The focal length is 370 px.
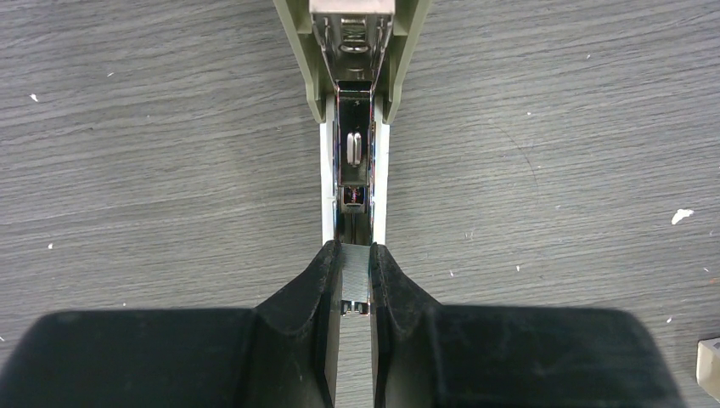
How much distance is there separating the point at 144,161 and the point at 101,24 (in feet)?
0.190

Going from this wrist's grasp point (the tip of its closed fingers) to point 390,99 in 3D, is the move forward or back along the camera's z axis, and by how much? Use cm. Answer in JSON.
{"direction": "back", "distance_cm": 2.5}

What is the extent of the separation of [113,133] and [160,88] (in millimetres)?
31

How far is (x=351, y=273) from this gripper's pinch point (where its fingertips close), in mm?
10

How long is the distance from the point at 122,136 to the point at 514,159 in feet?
0.591

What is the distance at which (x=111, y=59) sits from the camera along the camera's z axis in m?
0.155

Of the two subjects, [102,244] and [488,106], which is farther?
[102,244]

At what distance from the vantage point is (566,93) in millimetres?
160

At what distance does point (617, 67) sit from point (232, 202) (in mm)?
184

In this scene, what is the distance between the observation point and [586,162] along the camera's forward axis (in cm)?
17.1

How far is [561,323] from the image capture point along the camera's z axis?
0.033m

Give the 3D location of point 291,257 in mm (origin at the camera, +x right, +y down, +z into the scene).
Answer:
(-34, 26, 186)

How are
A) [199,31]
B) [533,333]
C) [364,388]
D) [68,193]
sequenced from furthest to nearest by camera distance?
[364,388]
[68,193]
[199,31]
[533,333]

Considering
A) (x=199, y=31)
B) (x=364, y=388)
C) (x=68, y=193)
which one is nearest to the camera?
(x=199, y=31)

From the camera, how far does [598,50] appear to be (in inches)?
6.09

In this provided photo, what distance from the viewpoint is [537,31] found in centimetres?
15.2

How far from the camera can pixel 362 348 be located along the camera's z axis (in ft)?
0.674

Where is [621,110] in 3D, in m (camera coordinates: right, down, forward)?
(0.118, -0.043, 0.163)

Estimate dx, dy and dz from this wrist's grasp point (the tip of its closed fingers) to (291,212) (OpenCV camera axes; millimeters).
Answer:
(-31, -15, 29)

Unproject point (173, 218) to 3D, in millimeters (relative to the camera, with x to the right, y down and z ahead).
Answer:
(-91, 6, 179)

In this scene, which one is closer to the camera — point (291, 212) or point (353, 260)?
point (353, 260)

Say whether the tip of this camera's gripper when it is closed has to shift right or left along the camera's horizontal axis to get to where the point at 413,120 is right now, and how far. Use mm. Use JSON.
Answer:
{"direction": "right", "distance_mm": 26}

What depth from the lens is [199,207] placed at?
6.97 inches

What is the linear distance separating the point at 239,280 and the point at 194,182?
0.055 metres

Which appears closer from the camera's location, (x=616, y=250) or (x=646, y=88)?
(x=646, y=88)

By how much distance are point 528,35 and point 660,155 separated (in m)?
0.086

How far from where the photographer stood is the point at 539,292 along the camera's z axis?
194mm
